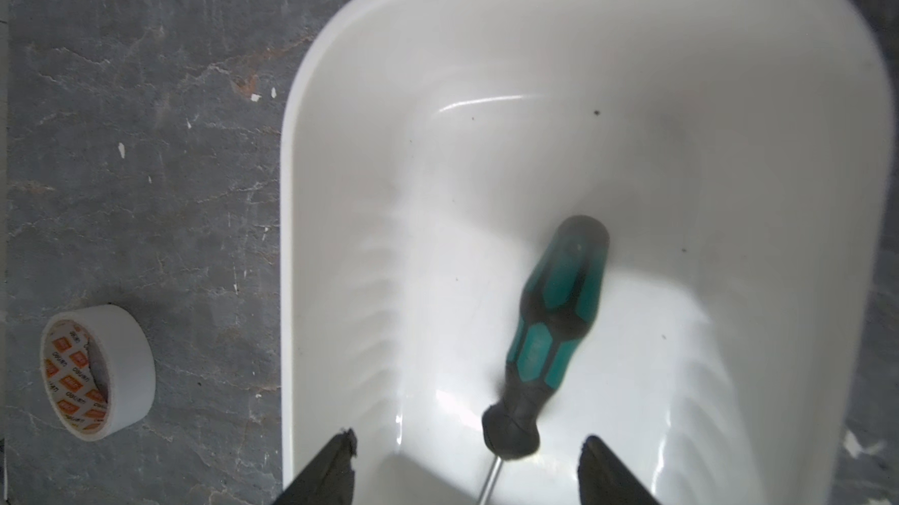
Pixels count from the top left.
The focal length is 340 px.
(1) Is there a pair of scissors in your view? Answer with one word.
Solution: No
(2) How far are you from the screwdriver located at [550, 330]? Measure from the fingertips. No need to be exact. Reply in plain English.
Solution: The gap from the gripper tips to the screwdriver located at [550, 330] is around 5 cm.
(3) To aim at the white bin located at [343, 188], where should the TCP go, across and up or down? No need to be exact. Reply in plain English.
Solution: Depth aside, aligning with the white bin located at [343, 188] needs a move of 5 cm to the left and 5 cm up.
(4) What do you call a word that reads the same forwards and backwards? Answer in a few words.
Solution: A palindrome
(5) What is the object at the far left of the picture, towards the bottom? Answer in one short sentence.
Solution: It is a roll of white tape.
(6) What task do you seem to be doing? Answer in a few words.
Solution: Handling a screwdriver in a tub
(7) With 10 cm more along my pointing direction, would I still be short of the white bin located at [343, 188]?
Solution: no
